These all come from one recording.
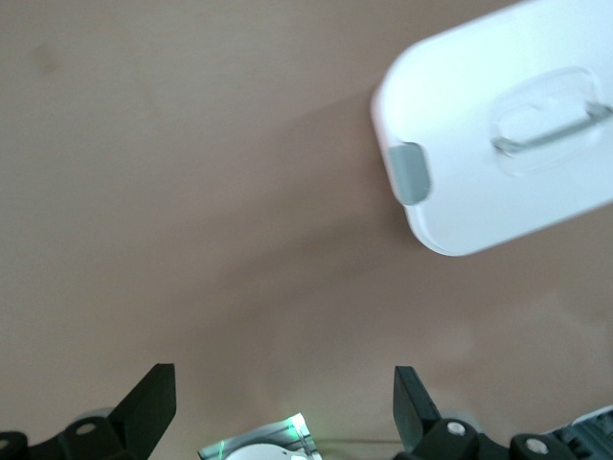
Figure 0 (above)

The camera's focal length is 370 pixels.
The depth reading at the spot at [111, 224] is 51.1 cm.
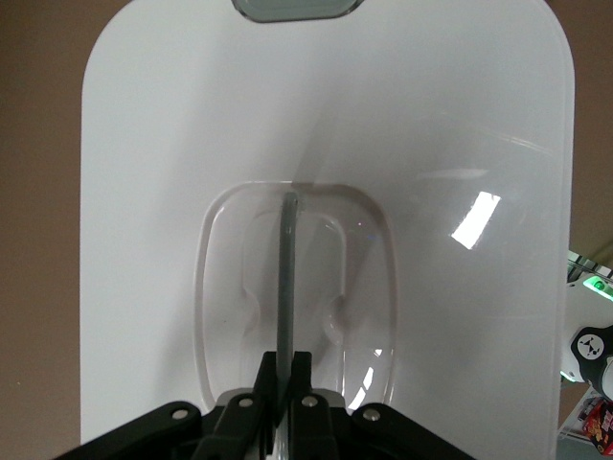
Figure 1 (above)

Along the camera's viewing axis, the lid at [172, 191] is 22.2 cm out.
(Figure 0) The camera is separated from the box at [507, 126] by 38.9 cm.
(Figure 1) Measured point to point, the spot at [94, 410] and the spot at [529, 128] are 29.1 cm apart.
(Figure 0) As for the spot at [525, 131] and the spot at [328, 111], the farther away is the spot at [328, 111].
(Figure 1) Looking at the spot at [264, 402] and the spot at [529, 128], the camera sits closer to the spot at [264, 402].
